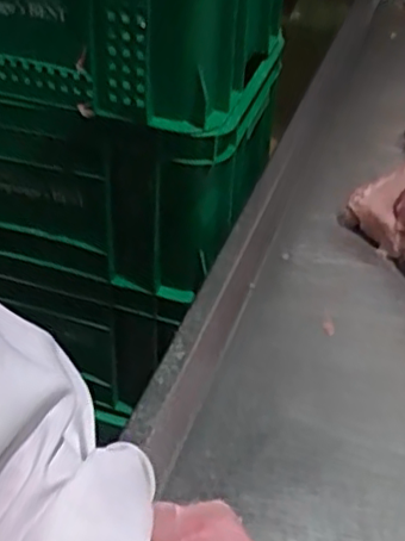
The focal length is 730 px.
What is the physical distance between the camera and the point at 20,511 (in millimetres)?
323

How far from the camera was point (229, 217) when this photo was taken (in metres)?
0.967

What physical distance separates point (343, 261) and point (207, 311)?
0.230 m

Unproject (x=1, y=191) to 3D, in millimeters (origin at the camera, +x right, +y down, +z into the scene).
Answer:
(-276, -109, 986)

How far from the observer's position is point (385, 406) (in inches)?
30.51

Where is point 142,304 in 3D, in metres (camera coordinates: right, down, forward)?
(-0.083, 0.046, 1.008)

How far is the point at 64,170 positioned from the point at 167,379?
0.334 m

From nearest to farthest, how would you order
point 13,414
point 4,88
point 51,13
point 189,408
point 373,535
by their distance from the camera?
point 13,414
point 373,535
point 189,408
point 51,13
point 4,88

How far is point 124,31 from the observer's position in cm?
78.7

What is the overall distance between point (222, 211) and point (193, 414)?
11.90 inches

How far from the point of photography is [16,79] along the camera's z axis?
0.873 meters

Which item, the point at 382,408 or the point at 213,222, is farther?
the point at 213,222

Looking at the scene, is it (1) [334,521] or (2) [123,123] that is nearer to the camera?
(1) [334,521]

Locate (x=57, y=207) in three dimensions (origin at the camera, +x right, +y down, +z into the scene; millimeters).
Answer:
(-195, -84, 974)

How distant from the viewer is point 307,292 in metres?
0.903

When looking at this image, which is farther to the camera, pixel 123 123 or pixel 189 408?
pixel 123 123

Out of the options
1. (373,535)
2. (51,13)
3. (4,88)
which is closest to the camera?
(373,535)

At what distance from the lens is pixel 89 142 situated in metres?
0.884

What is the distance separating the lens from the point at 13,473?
0.333 m

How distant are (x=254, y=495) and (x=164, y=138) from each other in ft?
1.328

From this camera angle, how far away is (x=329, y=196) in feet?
3.459

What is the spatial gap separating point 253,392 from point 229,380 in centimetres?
2.9

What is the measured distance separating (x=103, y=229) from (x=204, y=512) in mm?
457
